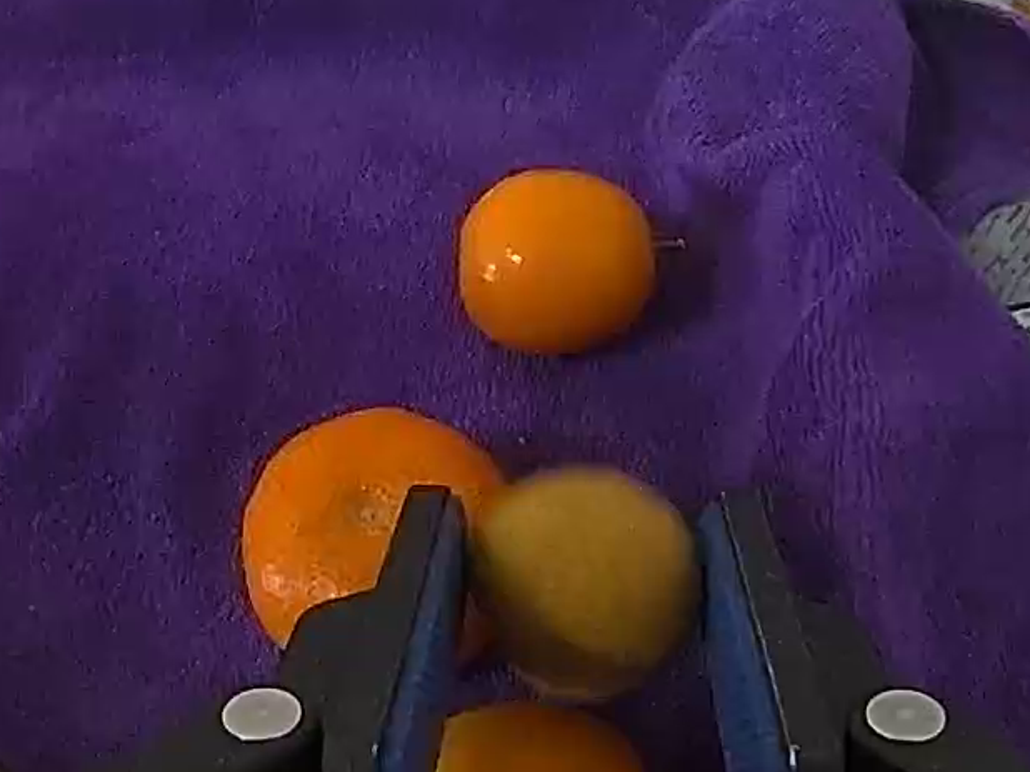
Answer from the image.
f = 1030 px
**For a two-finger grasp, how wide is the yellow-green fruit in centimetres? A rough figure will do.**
about 2 centimetres

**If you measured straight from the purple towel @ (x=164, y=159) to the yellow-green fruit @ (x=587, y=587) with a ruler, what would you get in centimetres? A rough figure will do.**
about 16 centimetres

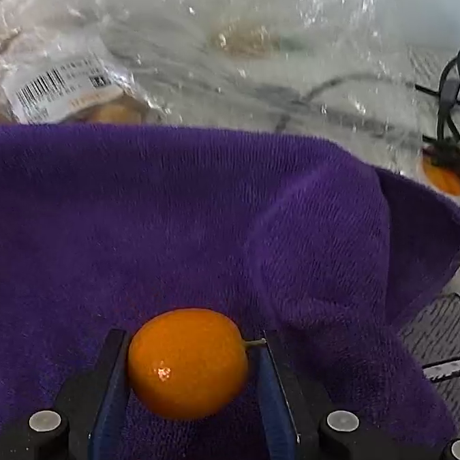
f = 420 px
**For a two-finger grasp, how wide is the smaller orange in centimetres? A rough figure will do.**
about 3 centimetres

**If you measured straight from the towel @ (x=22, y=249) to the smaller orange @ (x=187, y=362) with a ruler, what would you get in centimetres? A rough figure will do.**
about 10 centimetres

